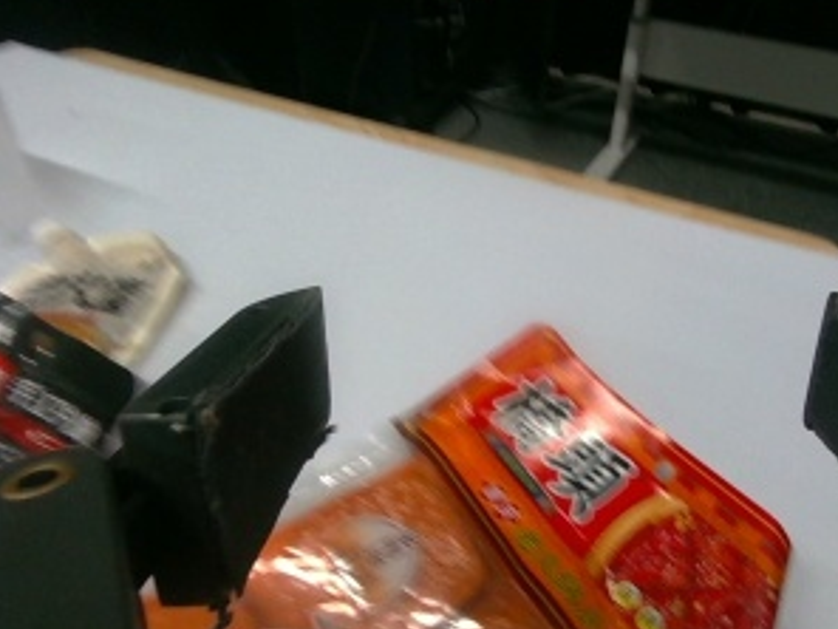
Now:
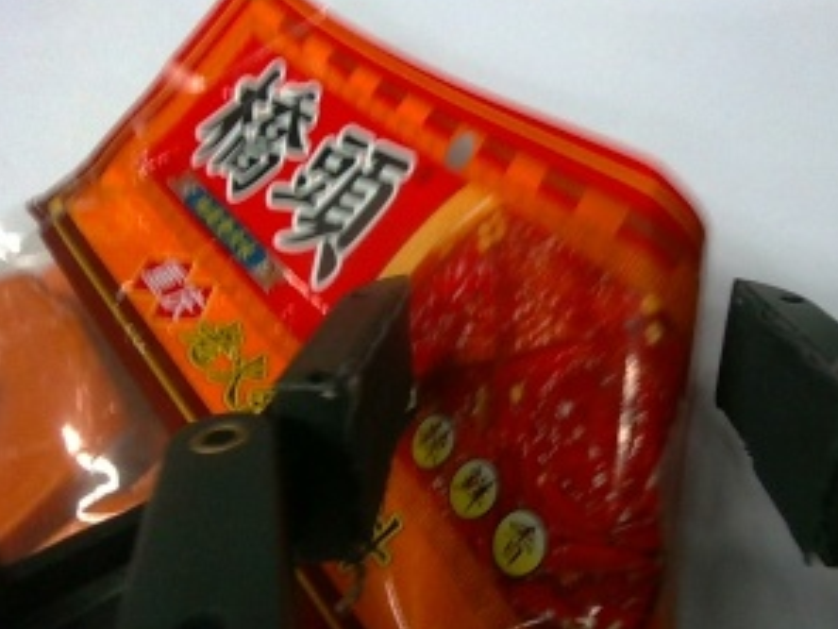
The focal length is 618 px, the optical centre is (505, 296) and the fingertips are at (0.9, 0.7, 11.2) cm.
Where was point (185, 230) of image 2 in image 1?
[496, 465]
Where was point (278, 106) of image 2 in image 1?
[547, 404]
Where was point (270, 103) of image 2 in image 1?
[541, 400]
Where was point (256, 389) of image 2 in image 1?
[555, 571]
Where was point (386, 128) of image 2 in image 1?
[616, 441]
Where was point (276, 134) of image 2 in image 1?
[545, 420]
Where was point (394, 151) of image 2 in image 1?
[621, 455]
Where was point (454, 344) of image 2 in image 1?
[661, 573]
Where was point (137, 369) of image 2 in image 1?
[495, 545]
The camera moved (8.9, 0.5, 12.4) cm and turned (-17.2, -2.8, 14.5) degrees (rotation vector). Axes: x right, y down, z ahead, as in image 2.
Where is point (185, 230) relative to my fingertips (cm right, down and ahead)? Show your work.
In image 1: (496, 465)
Lens distortion: small
Without the rotation = (496, 465) rotated by (17.2, 2.8, -14.5) degrees = (544, 271)
Shift in x = 544 - 185 = 359 px
Pixels from centre = 544 - 505 = 39 px
Depth = (focal length * move right - pixels from centre * move ahead) / shift = (618 * 8.9 - 39 * 12.4) / 359 = (5500.2 - 483.6) / 359 = 5016.6 / 359 = 14.0 cm
Right of the camera = (x - centre x) * depth / focal length = (185 - 505) * 14.0 / 618 = -7.2 cm
Down from the camera = (y - centre y) * depth / focal length = (230 - 296) * 14.0 / 618 = -1.5 cm
From the fingertips = (right, down, depth) - fingertips = (-7.2, -1.5, 14.0) - (0.9, 0.7, 11.2) = (-8.1, -2.2, 2.8) cm
Would the fingertips close on that exact spot? no
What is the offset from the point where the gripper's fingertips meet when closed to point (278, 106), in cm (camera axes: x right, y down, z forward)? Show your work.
In image 1: (547, 404)
Lens distortion: small
Without the rotation = (547, 404) rotated by (17.2, 2.8, -14.5) degrees = (579, 201)
Shift in x = 579 - 278 = 301 px
Pixels from centre = 579 - 505 = 74 px
Depth = (focal length * move right - pixels from centre * move ahead) / shift = (618 * 8.9 - 74 * 12.4) / 301 = (5500.2 - 917.6) / 301 = 4582.6 / 301 = 15.2 cm
Right of the camera = (x - centre x) * depth / focal length = (278 - 505) * 15.2 / 618 = -5.6 cm
Down from the camera = (y - centre y) * depth / focal length = (106 - 296) * 15.2 / 618 = -4.7 cm
From the fingertips = (right, down, depth) - fingertips = (-5.6, -4.7, 15.2) - (0.9, 0.7, 11.2) = (-6.5, -5.4, 4.0) cm
Would the fingertips close on that exact spot? no
